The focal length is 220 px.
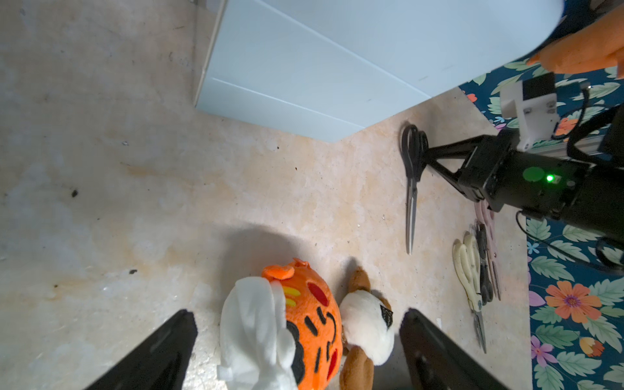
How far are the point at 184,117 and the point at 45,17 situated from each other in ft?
0.278

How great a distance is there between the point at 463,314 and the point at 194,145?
468 millimetres

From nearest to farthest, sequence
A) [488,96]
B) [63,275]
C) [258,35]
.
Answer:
[258,35] < [63,275] < [488,96]

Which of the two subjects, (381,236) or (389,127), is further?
(389,127)

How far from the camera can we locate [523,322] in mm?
525

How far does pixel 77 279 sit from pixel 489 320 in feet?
1.991

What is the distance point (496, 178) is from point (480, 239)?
0.253m

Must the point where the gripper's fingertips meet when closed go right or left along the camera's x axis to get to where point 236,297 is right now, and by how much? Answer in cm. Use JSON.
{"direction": "left", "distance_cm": 4.1}

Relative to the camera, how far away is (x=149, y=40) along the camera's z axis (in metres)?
0.155

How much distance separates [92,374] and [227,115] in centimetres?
17.2

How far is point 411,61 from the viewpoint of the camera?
4.23 inches

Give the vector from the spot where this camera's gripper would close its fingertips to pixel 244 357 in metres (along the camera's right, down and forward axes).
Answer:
(-0.033, 0.036, 0.029)

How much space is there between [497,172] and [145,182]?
12.33 inches

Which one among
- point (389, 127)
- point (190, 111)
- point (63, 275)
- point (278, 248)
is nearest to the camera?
point (63, 275)

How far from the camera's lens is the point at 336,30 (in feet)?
0.295

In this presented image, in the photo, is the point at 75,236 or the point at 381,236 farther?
the point at 381,236

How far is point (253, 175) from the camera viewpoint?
0.617ft

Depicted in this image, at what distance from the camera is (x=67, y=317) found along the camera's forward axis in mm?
123

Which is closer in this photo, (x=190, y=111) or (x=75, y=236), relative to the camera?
(x=75, y=236)

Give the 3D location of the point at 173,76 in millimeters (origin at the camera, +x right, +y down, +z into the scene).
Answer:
(-95, -83, 162)

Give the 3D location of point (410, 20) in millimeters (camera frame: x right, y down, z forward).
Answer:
(43, -65, 86)

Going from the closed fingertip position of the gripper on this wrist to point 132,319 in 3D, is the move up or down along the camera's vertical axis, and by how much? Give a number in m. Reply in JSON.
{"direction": "down", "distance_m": 0.023}

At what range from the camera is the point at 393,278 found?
27.6 cm

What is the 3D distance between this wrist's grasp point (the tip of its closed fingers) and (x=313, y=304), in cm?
5.9

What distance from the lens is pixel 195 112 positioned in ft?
0.550

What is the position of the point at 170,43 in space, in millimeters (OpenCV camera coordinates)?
(-98, -107, 162)

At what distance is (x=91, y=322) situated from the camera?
12.7cm
